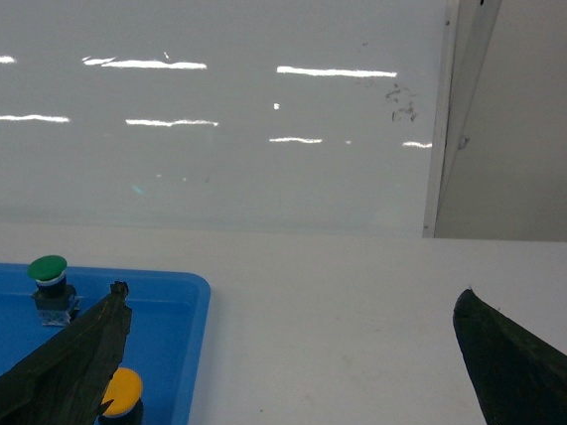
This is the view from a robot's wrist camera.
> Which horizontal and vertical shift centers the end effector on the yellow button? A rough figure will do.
Left: 107 mm, then down: 185 mm
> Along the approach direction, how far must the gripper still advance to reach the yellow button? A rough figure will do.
111 mm
